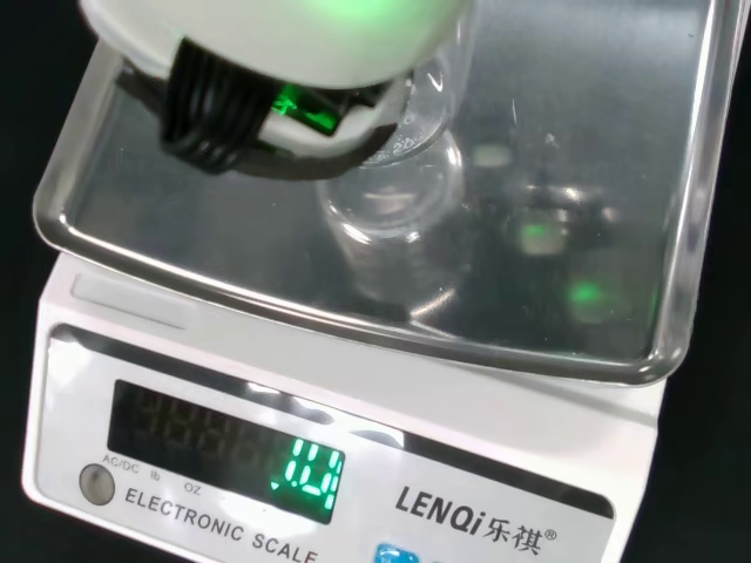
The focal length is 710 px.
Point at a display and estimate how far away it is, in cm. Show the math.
Location: (288, 472)
Edges: (111, 413), (338, 489)
Size in the image = sqrt((338 - 111)^2 + (489 - 413)^2) = 239 px
Actual size ≈ 7.7 cm
Distance = focal length * actual size / size in the image = 710 * 7.7 / 239 = 22.9 cm
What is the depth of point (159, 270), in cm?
20.6
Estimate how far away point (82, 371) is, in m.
0.230
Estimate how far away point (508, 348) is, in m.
0.191
